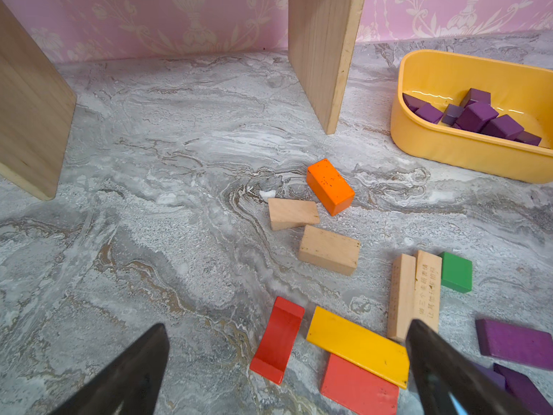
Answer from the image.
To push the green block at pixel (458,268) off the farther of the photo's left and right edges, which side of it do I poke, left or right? right
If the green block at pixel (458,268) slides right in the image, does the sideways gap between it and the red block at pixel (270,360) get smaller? no
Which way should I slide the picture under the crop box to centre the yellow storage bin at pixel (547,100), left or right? left
